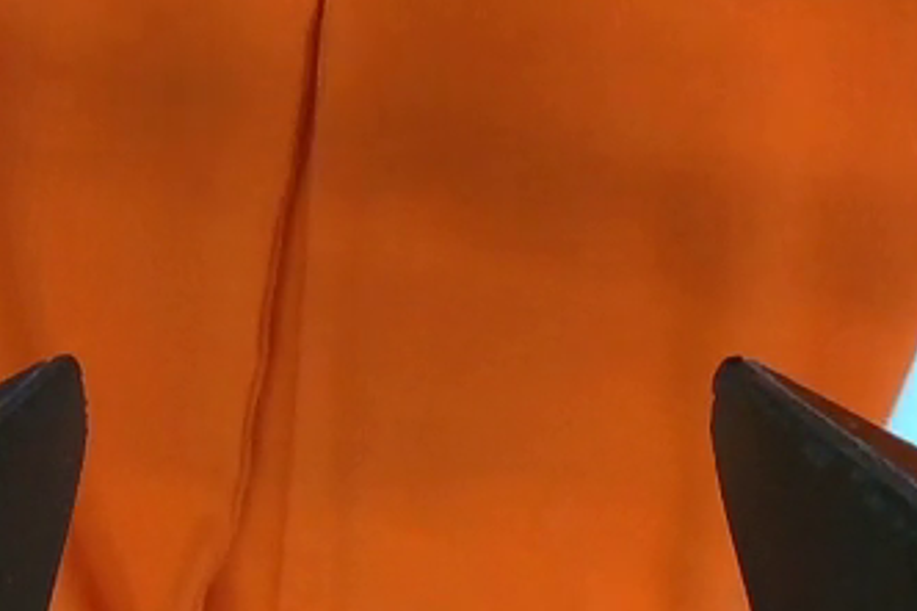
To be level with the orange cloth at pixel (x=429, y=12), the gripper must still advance eight centimetres.
